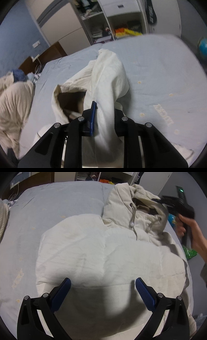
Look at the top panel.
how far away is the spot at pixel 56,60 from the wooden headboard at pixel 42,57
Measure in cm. The distance is about 35.4 centimeters.
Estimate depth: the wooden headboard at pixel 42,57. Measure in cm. Looks like 88.3 centimeters.
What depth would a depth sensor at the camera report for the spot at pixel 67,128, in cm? Estimated at 6.6 centimeters.
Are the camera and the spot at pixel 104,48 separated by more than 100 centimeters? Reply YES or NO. NO
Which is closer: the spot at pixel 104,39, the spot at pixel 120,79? The closer one is the spot at pixel 120,79.
